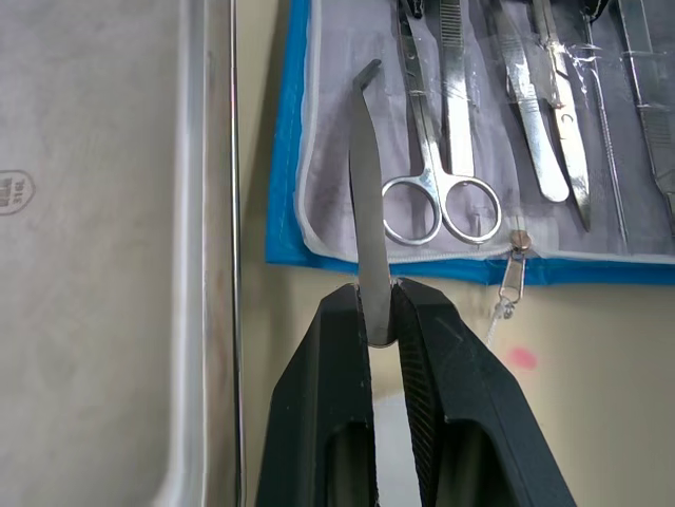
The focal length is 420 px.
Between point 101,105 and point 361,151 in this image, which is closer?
point 361,151

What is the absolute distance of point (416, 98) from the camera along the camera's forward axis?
0.563ft

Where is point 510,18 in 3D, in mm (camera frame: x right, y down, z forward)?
(76, -103, 180)

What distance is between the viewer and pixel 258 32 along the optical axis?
0.620ft

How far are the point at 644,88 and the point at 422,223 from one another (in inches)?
4.48

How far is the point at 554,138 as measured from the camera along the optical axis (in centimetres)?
16.3

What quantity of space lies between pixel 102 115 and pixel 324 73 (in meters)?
0.102

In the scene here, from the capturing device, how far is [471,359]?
0.225 feet

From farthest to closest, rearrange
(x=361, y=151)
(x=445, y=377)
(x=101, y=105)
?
(x=101, y=105)
(x=361, y=151)
(x=445, y=377)

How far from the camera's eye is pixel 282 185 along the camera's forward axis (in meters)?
0.150

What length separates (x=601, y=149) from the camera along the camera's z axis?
0.166 m

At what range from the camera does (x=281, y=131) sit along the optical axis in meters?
0.156

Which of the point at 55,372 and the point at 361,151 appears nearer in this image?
the point at 361,151

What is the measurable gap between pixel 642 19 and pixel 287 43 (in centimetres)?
15.5

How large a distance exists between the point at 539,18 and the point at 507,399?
18.3 centimetres

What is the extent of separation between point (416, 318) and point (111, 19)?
0.705ft

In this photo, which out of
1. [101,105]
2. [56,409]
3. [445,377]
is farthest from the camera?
[101,105]

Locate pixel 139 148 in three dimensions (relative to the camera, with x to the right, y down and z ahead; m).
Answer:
(-0.086, -0.045, 0.178)

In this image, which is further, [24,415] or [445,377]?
[24,415]

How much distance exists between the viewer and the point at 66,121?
0.611 ft

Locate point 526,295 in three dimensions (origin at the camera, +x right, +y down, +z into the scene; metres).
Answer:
(0.072, 0.016, 0.158)

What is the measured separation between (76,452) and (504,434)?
0.511ft

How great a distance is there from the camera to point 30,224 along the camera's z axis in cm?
17.4
